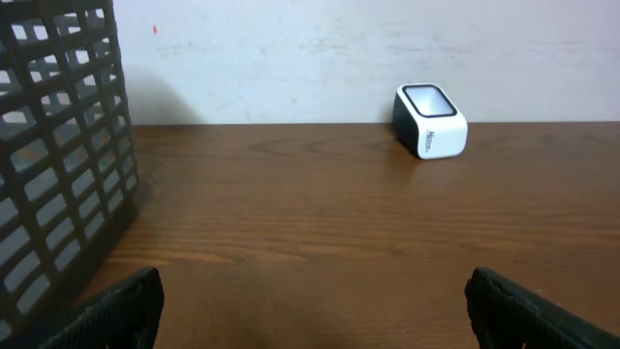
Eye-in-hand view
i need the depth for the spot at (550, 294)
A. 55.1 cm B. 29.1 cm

B.

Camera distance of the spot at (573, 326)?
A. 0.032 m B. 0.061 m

B.

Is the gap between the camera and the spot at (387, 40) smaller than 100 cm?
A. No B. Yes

B.

